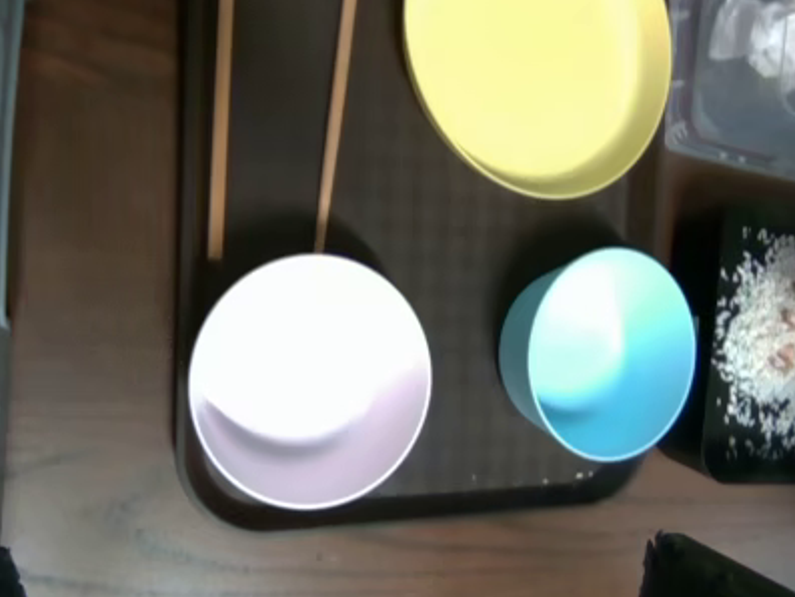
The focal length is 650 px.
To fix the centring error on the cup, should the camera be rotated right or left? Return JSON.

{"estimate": "right"}

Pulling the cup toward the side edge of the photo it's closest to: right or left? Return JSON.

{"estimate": "right"}

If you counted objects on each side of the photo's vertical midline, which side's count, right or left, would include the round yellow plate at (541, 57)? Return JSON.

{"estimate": "right"}

